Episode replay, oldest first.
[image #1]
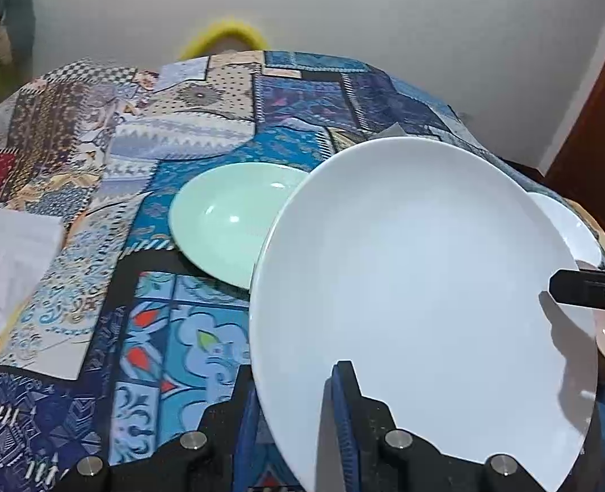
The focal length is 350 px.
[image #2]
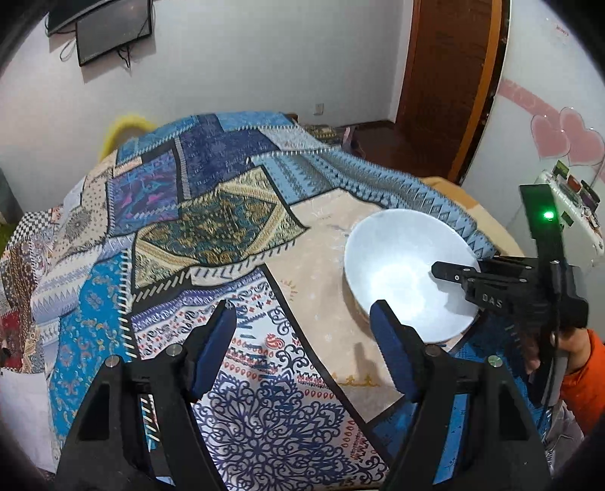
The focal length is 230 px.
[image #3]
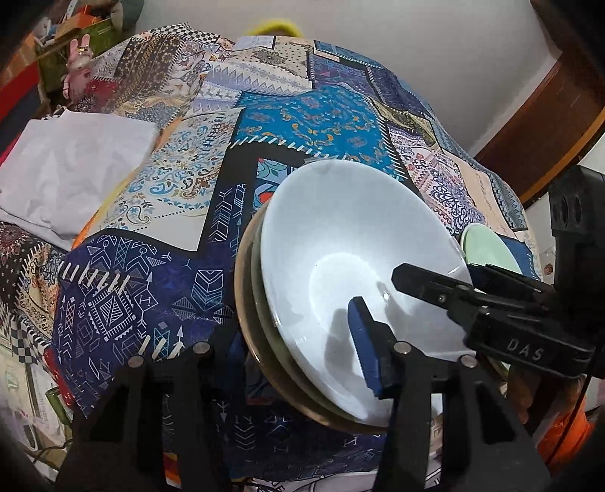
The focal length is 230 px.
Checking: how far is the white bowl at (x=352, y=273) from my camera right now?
approx. 14.6cm

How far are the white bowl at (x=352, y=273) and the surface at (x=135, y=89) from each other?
approx. 72.5cm

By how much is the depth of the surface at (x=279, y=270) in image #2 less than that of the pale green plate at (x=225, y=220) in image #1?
9.2cm

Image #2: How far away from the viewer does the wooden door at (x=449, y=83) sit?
approx. 116.9cm

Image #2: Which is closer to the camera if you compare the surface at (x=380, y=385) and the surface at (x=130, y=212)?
the surface at (x=380, y=385)

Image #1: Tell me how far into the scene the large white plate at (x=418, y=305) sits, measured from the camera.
approx. 15.0cm

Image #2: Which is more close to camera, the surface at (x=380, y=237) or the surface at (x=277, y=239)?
the surface at (x=380, y=237)

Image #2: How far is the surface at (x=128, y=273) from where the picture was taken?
approx. 23.3cm

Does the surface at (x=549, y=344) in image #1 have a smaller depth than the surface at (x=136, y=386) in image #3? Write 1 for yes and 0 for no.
0

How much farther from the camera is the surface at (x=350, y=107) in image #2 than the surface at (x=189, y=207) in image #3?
145.9cm

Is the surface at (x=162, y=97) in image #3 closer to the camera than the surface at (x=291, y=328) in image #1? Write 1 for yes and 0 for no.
0

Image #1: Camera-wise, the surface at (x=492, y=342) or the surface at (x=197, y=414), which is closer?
the surface at (x=492, y=342)

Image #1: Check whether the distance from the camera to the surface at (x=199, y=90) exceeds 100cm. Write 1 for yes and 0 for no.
0

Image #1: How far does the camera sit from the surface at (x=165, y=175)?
approx. 46.7cm

